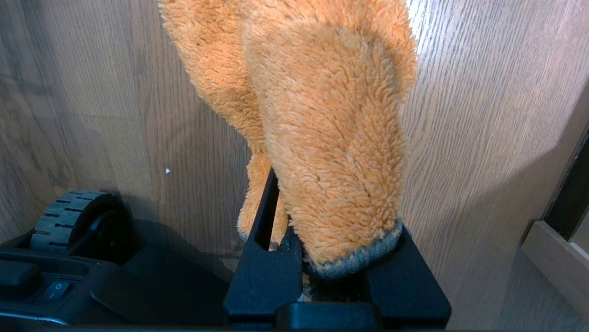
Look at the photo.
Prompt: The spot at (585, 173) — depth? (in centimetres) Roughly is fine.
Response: Looks like 41 cm.

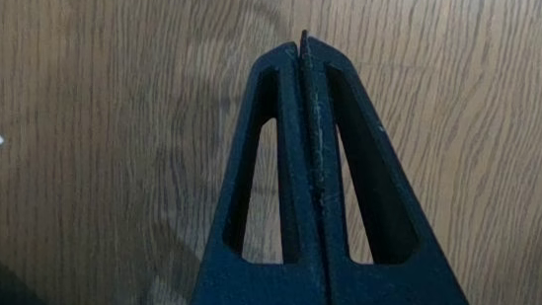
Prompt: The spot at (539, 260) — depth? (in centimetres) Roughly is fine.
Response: Looks like 56 cm.

